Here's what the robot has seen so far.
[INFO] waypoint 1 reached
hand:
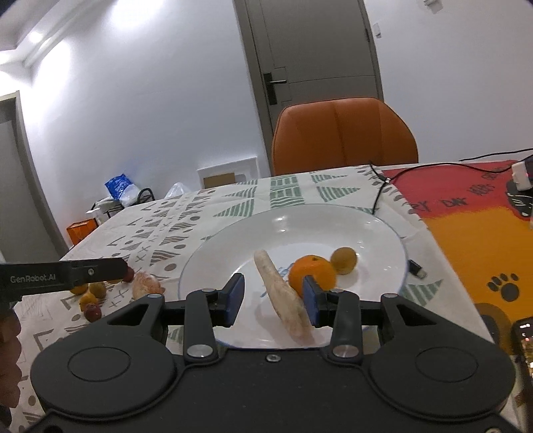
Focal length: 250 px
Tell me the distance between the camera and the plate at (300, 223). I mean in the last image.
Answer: 29.1 centimeters
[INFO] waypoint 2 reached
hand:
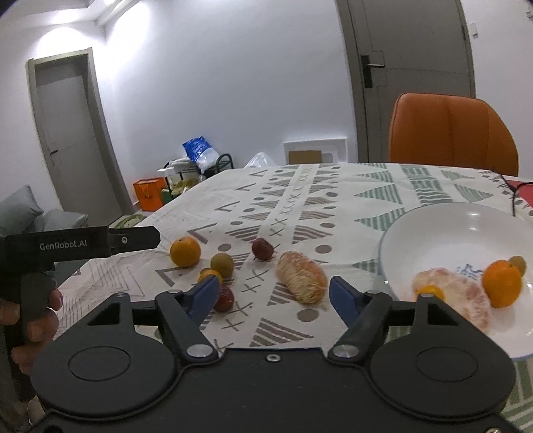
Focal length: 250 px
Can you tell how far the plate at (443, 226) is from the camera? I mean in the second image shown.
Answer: 22.7 centimeters
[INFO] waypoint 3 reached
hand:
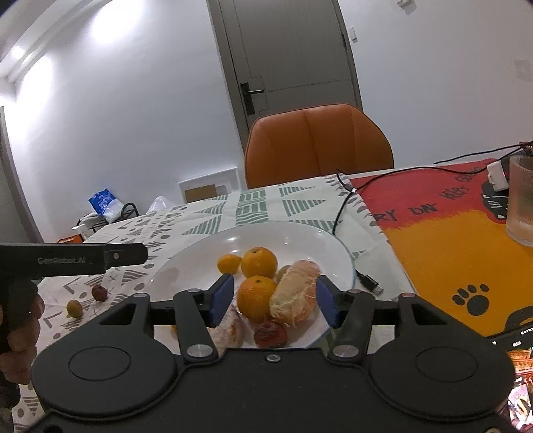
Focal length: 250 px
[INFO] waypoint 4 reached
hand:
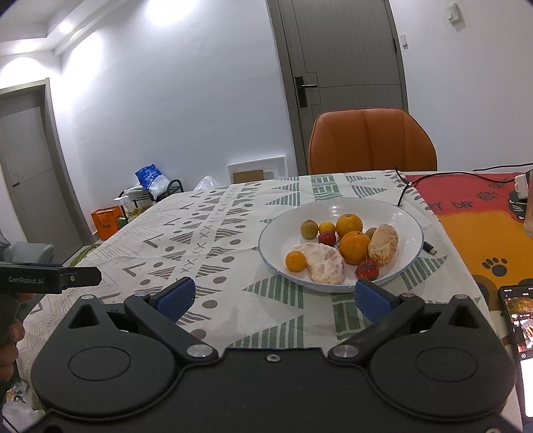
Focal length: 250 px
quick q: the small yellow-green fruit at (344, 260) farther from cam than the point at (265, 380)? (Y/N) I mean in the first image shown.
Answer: Y
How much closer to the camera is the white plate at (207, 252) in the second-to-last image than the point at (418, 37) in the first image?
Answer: 47.3 centimeters
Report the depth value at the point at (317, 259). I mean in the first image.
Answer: 20.3 centimeters
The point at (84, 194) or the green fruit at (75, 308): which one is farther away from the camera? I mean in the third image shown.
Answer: the point at (84, 194)
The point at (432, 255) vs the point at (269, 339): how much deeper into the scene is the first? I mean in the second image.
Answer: 3.2 centimeters
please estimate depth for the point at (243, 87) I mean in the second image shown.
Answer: 163.1 centimeters
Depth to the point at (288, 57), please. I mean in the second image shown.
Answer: 142.4 centimeters
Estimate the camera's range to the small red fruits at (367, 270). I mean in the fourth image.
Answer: 24.7 centimeters
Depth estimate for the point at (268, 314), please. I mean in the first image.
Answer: 20.2 centimeters
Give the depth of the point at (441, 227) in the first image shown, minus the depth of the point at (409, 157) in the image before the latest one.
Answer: -82.9 centimeters
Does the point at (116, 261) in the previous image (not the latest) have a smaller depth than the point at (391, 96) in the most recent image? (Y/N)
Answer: Y
